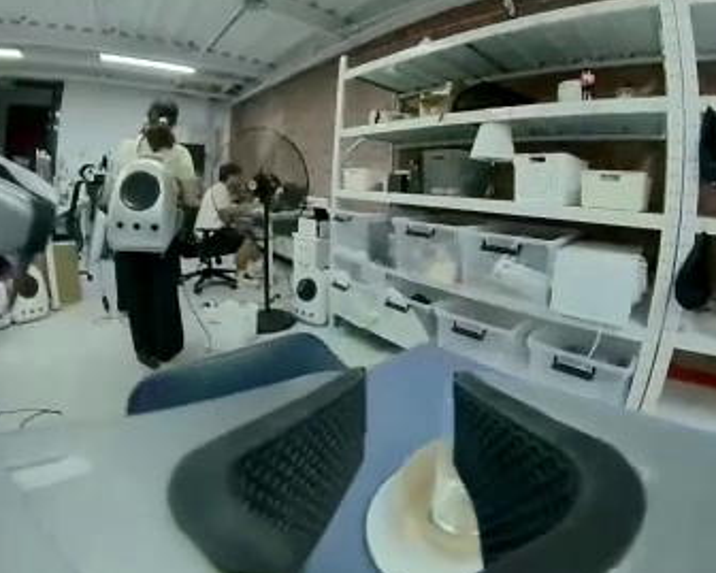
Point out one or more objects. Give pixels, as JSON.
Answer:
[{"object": "saucer", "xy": [405, 529]}]

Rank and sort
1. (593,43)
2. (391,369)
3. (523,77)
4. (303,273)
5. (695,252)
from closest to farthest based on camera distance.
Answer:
1. (391,369)
2. (695,252)
3. (593,43)
4. (523,77)
5. (303,273)

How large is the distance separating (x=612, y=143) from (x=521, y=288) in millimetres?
1001

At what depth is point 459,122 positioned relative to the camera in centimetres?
133.5

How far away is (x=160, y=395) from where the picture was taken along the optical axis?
387 millimetres

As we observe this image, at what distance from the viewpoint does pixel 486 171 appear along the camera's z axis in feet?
4.655

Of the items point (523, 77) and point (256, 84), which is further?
point (256, 84)

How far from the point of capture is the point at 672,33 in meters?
0.554

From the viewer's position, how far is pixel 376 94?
100.48 inches

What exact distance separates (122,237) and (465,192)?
1.709 m

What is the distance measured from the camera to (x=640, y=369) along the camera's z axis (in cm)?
93.6

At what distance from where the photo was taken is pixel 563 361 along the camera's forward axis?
110.4cm

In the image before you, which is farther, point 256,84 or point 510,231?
point 256,84

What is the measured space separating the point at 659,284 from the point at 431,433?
1060 mm

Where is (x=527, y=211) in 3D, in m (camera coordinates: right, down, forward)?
(0.709, -0.296, 1.205)

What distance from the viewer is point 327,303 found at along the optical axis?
2.437 meters

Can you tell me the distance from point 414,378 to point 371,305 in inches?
58.38

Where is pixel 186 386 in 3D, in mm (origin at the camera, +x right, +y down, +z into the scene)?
(-221, 134, 407)
